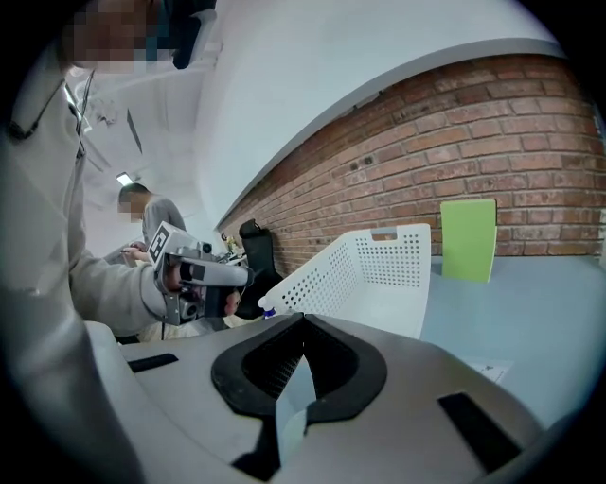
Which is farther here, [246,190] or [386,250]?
[246,190]

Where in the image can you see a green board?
(469, 238)

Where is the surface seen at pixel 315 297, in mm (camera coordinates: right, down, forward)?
(30, 138, 354)

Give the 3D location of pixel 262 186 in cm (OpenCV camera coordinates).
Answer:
(-36.2, -50.0, 118.8)

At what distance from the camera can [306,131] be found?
0.552 m

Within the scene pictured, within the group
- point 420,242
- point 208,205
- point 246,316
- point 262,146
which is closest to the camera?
point 420,242

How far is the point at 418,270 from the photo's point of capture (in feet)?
1.116

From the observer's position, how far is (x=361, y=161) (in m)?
0.546

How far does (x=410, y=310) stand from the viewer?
317 mm

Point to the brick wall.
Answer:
(454, 141)

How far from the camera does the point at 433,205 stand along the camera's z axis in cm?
41.6

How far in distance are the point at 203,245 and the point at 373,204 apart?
640 mm

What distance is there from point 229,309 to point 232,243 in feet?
7.965

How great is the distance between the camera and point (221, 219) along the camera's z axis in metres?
2.384

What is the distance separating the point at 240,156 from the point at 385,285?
4.131 feet

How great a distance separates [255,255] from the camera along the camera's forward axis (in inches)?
57.94

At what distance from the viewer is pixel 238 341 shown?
0.209 ft

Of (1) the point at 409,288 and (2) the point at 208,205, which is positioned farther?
(2) the point at 208,205

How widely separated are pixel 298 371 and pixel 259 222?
56.93 inches
